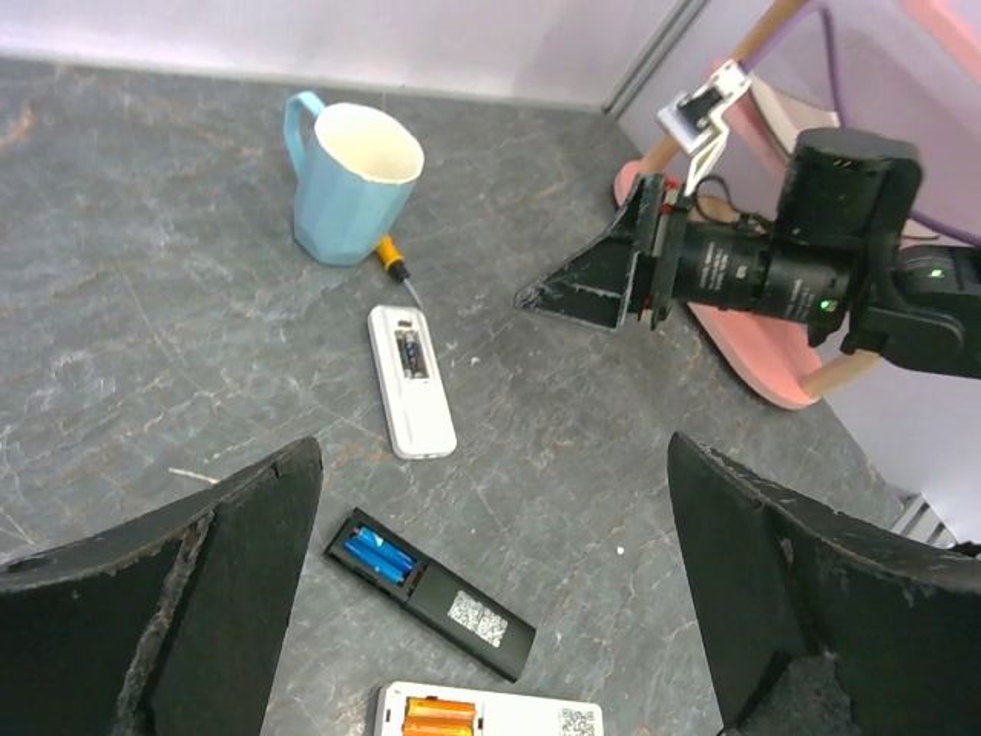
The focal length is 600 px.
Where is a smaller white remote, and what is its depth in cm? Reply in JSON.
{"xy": [411, 381], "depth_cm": 46.4}
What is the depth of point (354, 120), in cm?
45.0
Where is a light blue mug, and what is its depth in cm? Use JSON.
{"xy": [350, 181], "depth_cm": 42.4}
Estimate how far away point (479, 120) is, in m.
0.748
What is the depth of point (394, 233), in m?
0.568
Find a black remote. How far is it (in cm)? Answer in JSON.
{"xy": [429, 594], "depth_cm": 38.8}
